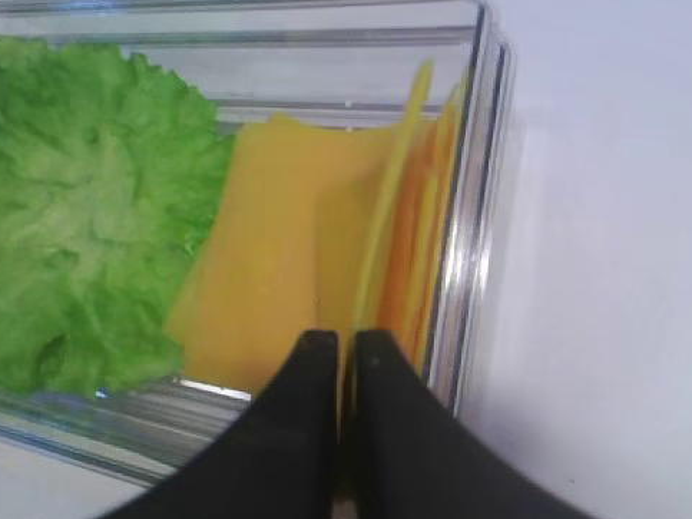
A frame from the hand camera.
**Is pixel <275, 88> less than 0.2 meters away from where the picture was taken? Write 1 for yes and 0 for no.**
0

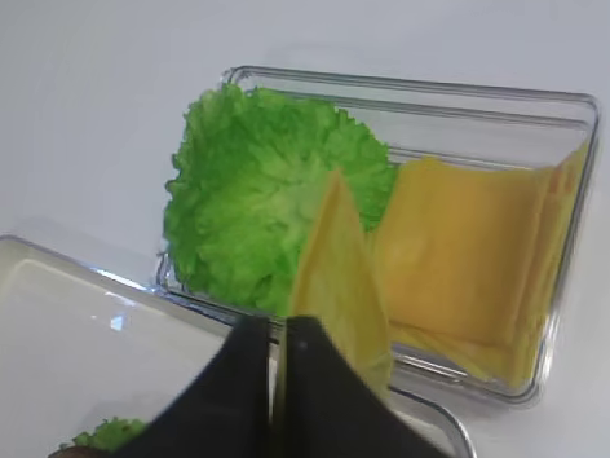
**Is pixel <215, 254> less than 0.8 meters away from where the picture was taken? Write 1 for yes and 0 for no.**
1

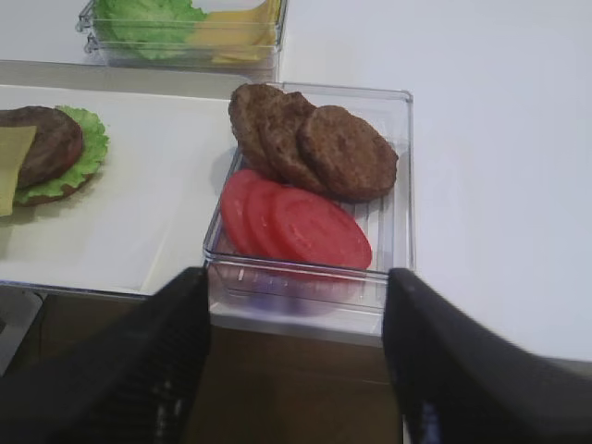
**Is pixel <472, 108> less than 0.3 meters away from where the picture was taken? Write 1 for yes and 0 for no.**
0

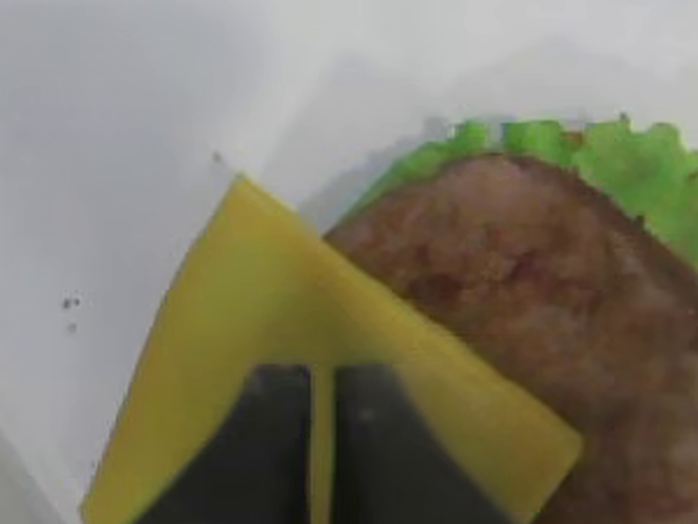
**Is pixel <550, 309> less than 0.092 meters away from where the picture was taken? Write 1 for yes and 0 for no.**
0

